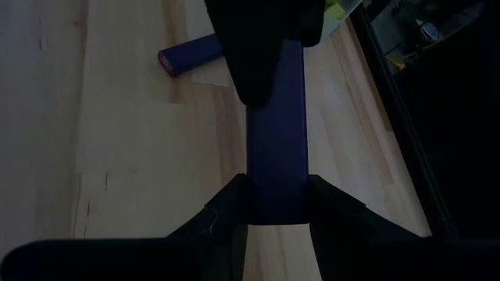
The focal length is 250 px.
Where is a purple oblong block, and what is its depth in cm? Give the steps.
Location: (276, 127)
Opposite edges: (247, 132), (306, 132)
Size in the image = 306 - 247 = 59 px
Actual size ~ 2.3 cm
Distance from the camera = focal length * actual size / size in the image = 250 * 2.3 / 59 = 9.7 cm
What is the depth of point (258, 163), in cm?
9.7
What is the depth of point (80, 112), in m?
0.201
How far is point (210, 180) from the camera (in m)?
0.224
